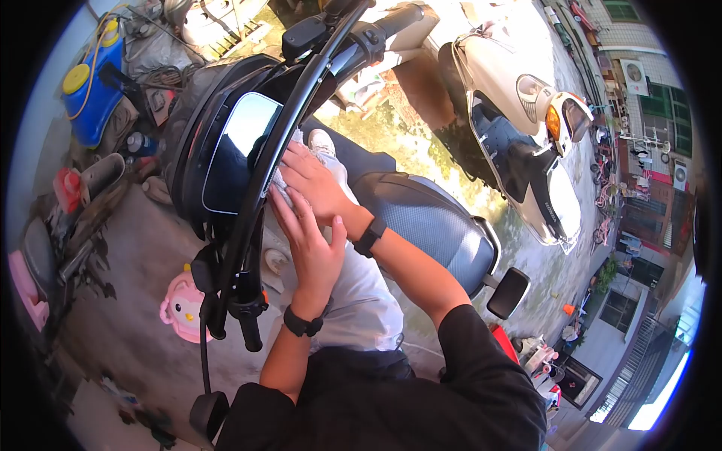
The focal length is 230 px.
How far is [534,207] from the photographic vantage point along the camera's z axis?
130.3cm

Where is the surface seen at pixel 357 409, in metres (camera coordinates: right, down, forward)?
(0.001, 0.255, 0.250)

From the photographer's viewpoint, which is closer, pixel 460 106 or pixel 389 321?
pixel 389 321

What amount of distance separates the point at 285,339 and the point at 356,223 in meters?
0.21

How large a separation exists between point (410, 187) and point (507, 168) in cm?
121.7

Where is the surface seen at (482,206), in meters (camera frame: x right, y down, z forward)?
(1.082, -0.187, 1.786)

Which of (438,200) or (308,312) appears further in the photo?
(438,200)

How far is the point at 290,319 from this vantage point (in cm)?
31.9

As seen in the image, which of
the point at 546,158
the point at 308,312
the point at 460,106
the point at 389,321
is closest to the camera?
the point at 308,312

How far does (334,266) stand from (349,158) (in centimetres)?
74.7

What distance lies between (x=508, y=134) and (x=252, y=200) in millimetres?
1819

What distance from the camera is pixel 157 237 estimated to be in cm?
93.0

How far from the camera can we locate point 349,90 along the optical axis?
1.15 meters

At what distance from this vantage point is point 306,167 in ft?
1.01

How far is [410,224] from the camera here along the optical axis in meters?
0.70

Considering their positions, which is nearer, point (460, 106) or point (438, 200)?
point (438, 200)

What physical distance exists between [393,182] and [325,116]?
0.76 metres

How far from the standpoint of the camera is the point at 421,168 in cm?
148.8

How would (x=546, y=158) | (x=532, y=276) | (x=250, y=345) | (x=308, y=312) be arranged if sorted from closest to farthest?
(x=308, y=312), (x=250, y=345), (x=546, y=158), (x=532, y=276)

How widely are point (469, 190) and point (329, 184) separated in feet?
5.43

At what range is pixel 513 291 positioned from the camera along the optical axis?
81.2cm

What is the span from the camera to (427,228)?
0.72m

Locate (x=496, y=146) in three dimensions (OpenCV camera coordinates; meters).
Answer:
(1.004, -0.591, 1.378)
